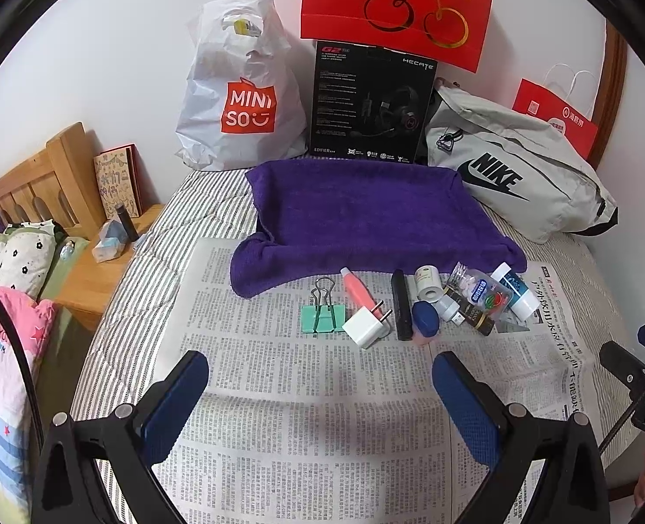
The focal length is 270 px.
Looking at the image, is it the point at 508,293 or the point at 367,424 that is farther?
the point at 508,293

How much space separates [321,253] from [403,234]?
13.3 cm

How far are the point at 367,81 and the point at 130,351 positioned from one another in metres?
0.510

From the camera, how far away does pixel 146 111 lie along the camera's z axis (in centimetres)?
48.5

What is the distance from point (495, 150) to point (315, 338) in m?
0.433

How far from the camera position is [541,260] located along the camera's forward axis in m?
0.346

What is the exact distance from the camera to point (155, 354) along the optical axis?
0.695 ft

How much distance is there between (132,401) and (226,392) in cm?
9.9

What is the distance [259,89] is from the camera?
1.055ft

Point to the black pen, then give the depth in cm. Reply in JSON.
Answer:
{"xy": [401, 306], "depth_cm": 25.2}

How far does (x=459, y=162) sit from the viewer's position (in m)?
0.421

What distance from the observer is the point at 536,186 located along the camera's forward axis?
12.89 inches

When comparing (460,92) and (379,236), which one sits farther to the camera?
(460,92)

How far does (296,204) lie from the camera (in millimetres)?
374

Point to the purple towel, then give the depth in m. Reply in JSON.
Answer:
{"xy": [369, 210], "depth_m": 0.374}

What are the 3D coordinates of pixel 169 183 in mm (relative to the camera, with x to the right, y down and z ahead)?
(-425, -225, 637)

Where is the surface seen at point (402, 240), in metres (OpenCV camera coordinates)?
(0.103, -0.028, 0.336)

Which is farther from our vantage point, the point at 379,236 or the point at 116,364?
the point at 379,236

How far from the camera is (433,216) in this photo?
0.379m
